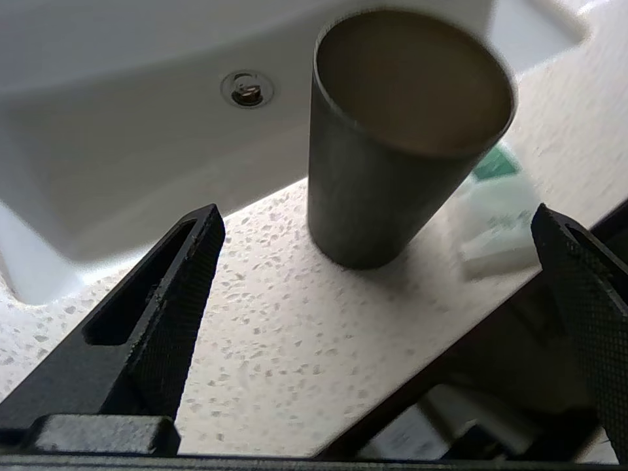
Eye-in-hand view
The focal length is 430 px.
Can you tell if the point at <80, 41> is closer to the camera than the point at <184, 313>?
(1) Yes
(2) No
(2) No
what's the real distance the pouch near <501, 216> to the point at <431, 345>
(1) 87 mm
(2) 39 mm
(1) 87 mm
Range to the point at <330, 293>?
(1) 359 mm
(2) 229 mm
(2) 229 mm
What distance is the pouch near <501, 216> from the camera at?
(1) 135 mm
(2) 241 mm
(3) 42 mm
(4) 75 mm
(2) 241 mm
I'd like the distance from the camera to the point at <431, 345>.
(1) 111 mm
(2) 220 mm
(2) 220 mm
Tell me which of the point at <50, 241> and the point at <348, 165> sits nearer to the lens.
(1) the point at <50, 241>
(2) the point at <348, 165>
(2) the point at <348, 165>
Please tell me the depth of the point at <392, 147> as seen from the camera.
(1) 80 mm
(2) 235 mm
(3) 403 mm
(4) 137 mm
(4) 137 mm
